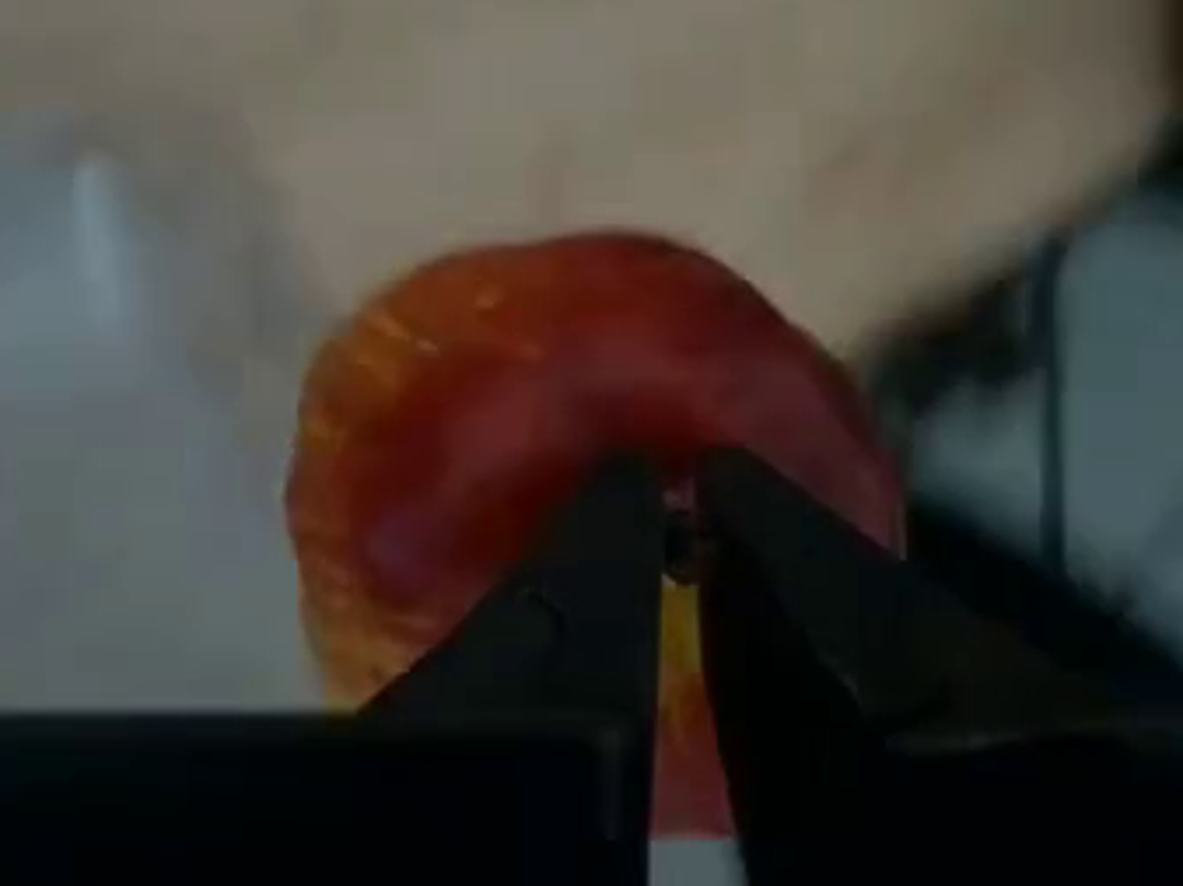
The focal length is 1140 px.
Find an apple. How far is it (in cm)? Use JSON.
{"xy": [558, 351], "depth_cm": 11.9}
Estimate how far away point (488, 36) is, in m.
0.340
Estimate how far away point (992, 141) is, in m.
0.490
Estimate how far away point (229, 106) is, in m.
0.304
